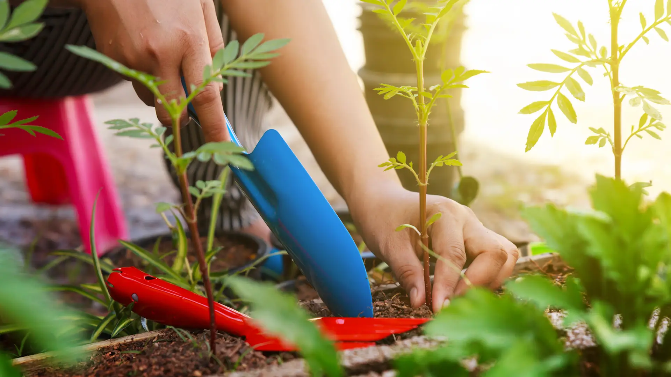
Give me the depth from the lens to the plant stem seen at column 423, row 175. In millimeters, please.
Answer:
about 510 mm
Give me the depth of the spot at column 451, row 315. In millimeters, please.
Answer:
about 367 mm
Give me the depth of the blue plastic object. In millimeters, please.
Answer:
about 560 mm
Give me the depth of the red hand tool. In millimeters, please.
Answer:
about 526 mm
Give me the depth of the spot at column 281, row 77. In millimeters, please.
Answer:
about 780 mm
